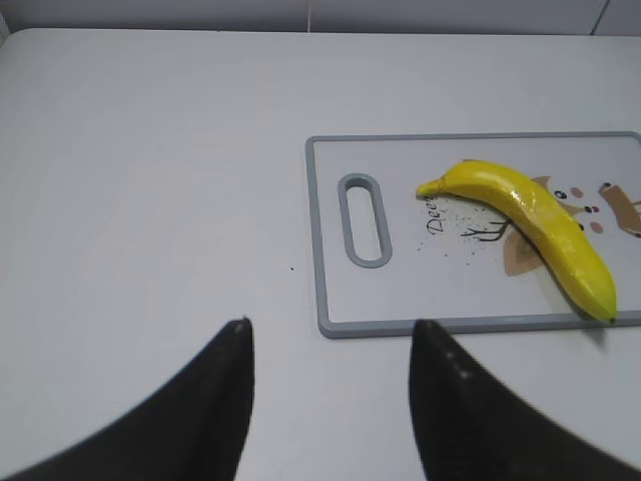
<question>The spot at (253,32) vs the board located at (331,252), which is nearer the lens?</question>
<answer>the board located at (331,252)</answer>
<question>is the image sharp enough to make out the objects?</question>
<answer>Yes, reasonably sharp</answer>
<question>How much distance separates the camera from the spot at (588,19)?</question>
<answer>65.1 cm</answer>
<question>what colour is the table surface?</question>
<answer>The table surface is white or light grey.</answer>
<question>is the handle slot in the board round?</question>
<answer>No, the slot is a long narrow shape with rounded ends.</answer>
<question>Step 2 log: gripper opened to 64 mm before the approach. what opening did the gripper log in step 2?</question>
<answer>64 mm</answer>
